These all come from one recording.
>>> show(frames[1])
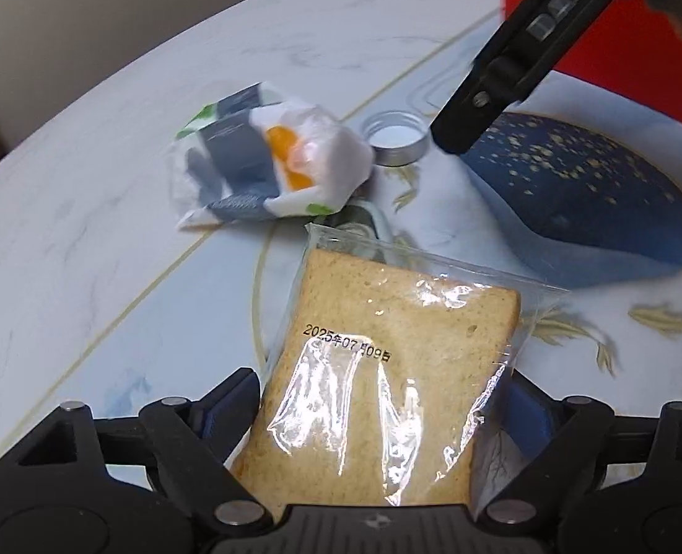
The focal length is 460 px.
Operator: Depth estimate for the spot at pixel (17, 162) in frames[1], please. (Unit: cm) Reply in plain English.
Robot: The depth of the spot at pixel (17, 162) in frames[1] is 35.8 centimeters.
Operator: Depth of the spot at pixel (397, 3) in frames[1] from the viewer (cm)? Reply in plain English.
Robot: The spot at pixel (397, 3) in frames[1] sits 40.7 centimeters from the camera.
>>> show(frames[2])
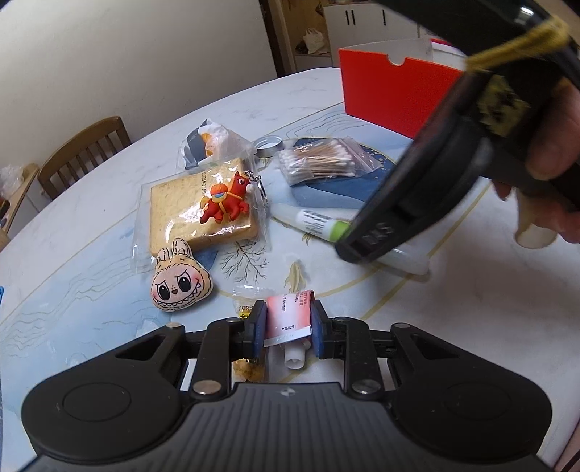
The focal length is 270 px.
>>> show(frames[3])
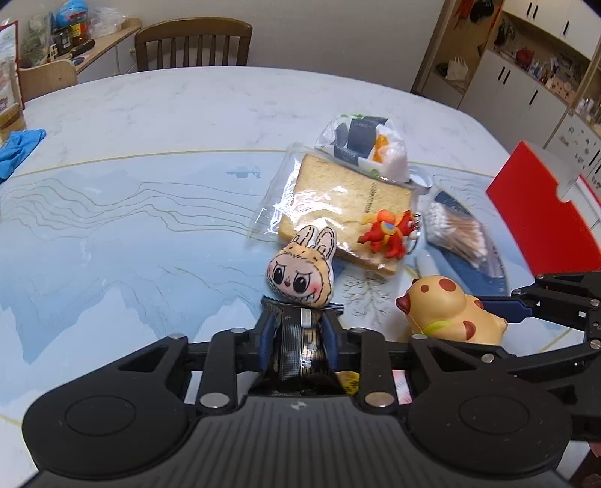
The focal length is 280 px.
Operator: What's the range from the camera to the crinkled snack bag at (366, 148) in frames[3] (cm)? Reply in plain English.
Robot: The crinkled snack bag at (366, 148) in frames[3] lies at roughly 27.6 centimeters from the camera.
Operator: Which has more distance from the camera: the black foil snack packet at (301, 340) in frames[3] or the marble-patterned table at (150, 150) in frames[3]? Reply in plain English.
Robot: Comparing how far the marble-patterned table at (150, 150) in frames[3] and the black foil snack packet at (301, 340) in frames[3] are from the camera, the farther is the marble-patterned table.
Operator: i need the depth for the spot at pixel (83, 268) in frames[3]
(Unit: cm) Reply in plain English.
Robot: Seen from the camera, the spot at pixel (83, 268) in frames[3] lies at a depth of 18.5 centimeters.
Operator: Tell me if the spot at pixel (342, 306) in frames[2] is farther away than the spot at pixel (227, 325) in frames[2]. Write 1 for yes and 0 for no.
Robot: 1
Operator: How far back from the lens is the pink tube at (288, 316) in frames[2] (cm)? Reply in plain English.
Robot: The photo places the pink tube at (288, 316) in frames[2] at a depth of 14.5 centimeters.
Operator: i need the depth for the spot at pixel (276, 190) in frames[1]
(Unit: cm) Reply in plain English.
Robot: The distance between the camera and the spot at pixel (276, 190) in frames[1] comes out to 21.3 centimeters.
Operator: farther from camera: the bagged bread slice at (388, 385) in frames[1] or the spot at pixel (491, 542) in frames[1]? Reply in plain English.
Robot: In terms of distance to the camera, between the bagged bread slice at (388, 385) in frames[1] and the spot at pixel (491, 542) in frames[1] the larger belongs to the bagged bread slice at (388, 385) in frames[1].
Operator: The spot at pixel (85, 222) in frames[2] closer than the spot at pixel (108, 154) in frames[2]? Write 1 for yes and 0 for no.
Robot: 1
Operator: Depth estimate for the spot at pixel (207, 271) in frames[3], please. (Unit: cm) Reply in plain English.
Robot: The estimated depth of the spot at pixel (207, 271) in frames[3] from the camera is 20.7 centimeters.
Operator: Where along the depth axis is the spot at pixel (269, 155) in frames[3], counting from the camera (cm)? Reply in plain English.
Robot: The range from the camera to the spot at pixel (269, 155) in frames[3] is 30.1 centimeters.
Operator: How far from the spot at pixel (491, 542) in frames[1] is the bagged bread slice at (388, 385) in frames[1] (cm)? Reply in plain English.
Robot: The real-world distance between the bagged bread slice at (388, 385) in frames[1] and the spot at pixel (491, 542) in frames[1] is approximately 8.2 centimeters.
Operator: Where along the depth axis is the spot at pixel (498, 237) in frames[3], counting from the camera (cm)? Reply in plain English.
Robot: As far as I can tell, the spot at pixel (498, 237) in frames[3] is 30.1 centimeters from the camera.
